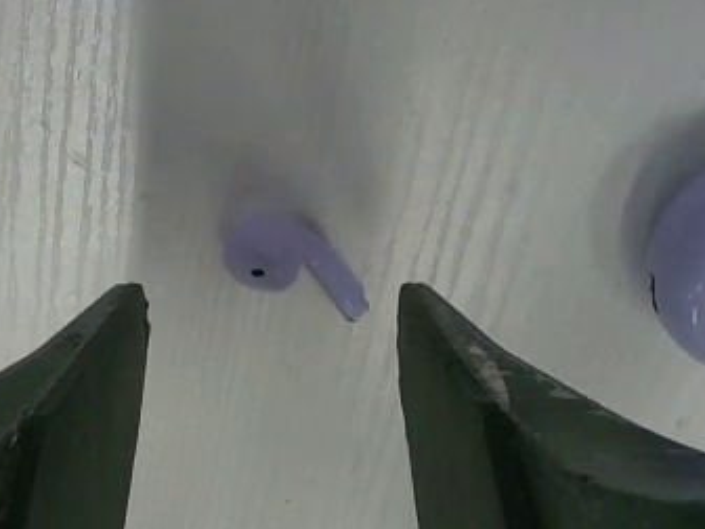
### Is point (171, 278) or point (567, 418) the nearer one?
point (567, 418)

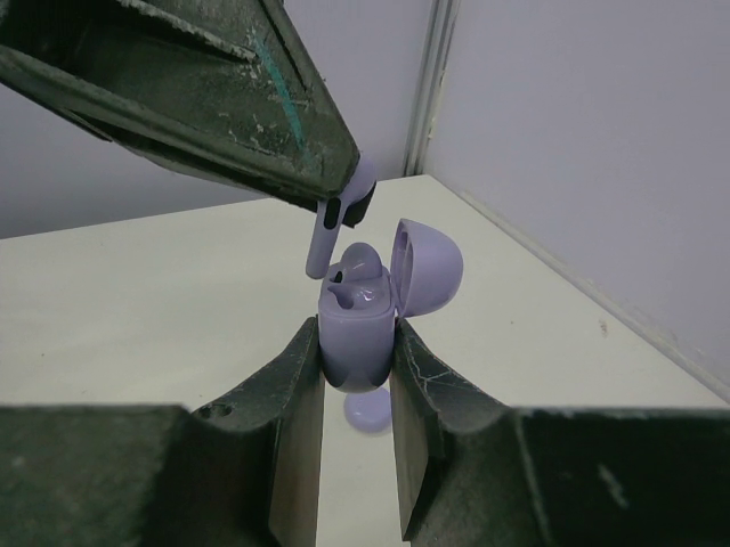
### Is point (169, 70) or point (465, 452) the nearer one?
point (465, 452)

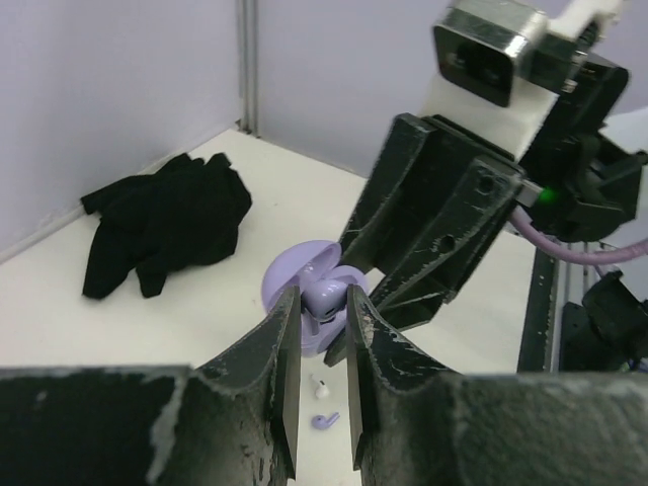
### Is point (409, 38) or point (613, 55) the nearer one?
point (613, 55)

